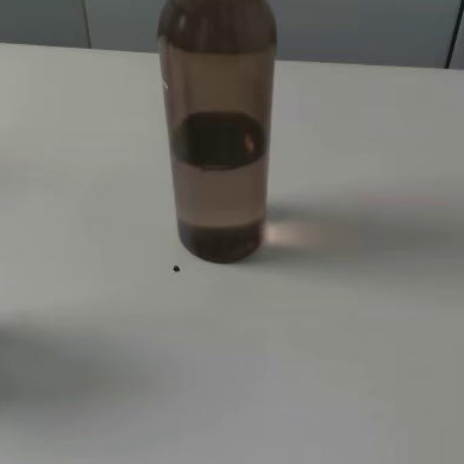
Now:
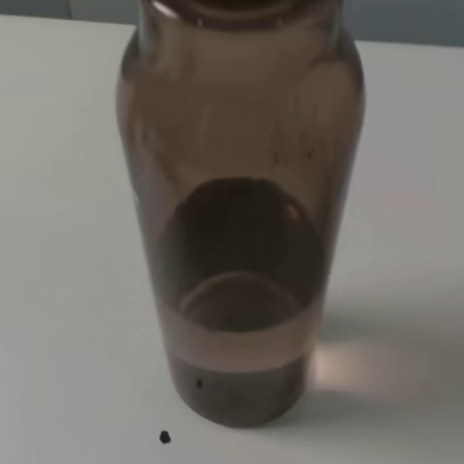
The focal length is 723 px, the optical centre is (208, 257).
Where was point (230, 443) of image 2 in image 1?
[217, 272]
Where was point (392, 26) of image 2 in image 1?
[326, 54]
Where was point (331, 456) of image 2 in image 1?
[280, 277]
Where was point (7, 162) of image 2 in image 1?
[61, 126]
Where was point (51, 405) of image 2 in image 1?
[102, 255]
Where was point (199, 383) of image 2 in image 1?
[197, 225]
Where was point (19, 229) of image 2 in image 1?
[73, 163]
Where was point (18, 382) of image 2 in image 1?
[80, 244]
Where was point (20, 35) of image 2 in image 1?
[63, 52]
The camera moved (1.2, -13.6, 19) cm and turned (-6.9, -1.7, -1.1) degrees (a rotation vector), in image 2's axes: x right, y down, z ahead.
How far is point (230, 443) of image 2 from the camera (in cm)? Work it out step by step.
Match in image 1: (217, 272)
Lens distortion: small
With the camera's turn undone = (217, 272) rotated by (6.9, 1.7, 1.1) degrees = (239, 185)
Disparity in y = 185 - 443 = -258 px
Pixels from centre = 185 - 257 = -72 px
Depth = (focal length × move down - pixels from centre × move ahead) / disparity = (723 × (-13.6) - (-72) × 19) / (-258) = (-9832.8 - (-1368)) / (-258) = -8464.8 / (-258) = 32.8 cm
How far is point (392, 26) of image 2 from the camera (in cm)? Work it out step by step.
Match in image 1: (326, 54)
Lens distortion: small
With the camera's turn undone = (326, 54) rotated by (6.9, 1.7, 1.1) degrees = (359, -42)
Disparity in y = -42 - 26 = -68 px
Pixels from centre = -42 - 257 = -299 px
Depth = (focal length × move down - pixels from centre × move ahead) / disparity = (723 × (-13.6) - (-299) × 19) / (-68) = (-9832.8 - (-5681)) / (-68) = -4151.8 / (-68) = 61.1 cm
